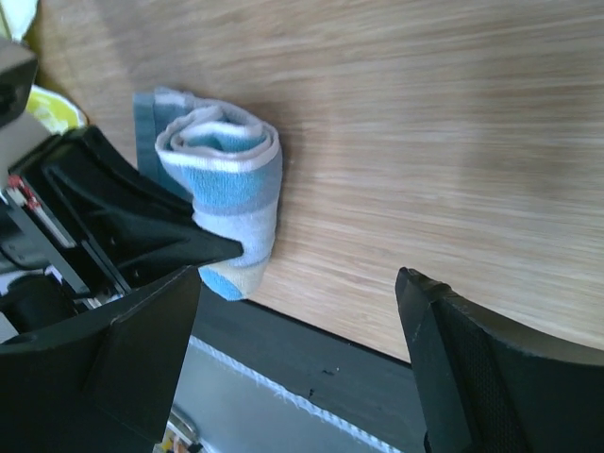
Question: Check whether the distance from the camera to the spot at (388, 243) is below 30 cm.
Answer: Yes

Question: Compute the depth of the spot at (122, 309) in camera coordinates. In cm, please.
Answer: Roughly 9.3 cm

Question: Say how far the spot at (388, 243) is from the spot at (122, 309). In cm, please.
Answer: Roughly 16.1 cm

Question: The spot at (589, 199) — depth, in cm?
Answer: Roughly 14.7 cm

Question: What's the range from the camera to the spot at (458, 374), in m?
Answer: Roughly 0.092 m

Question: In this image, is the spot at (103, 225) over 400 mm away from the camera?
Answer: No

